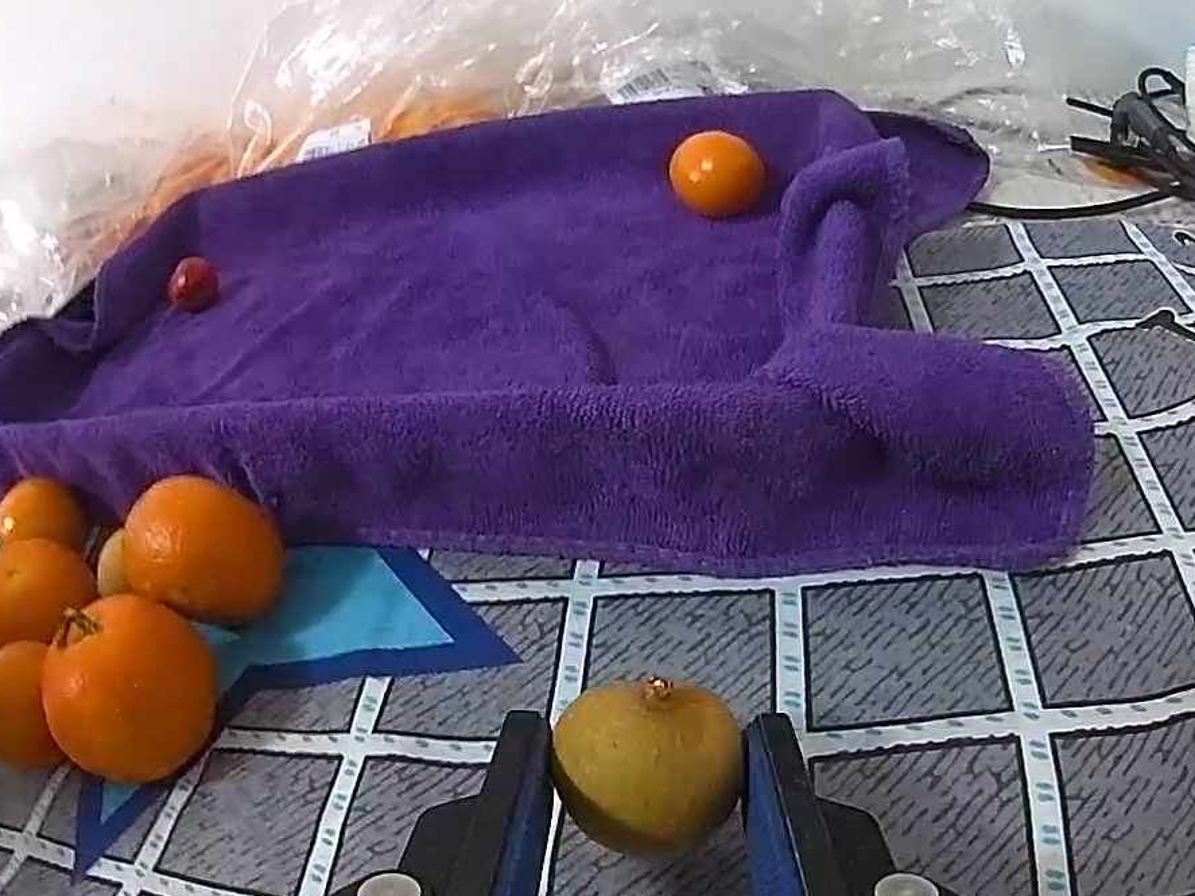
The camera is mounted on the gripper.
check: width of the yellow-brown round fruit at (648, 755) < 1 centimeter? nope
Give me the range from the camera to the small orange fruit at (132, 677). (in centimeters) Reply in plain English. That's 14.2 centimeters.
